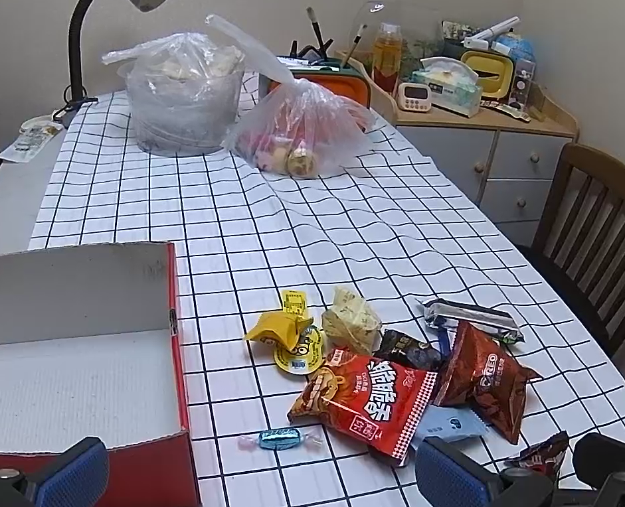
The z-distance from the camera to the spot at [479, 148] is 1.135 m.
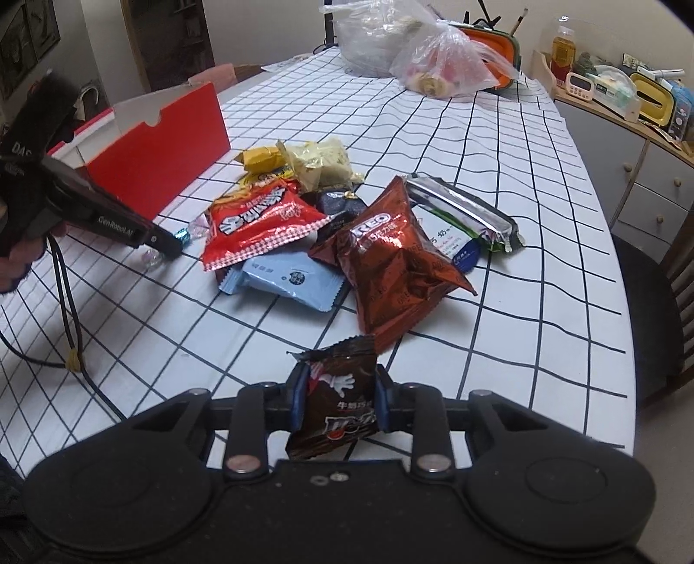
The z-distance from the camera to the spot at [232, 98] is 0.602 m.
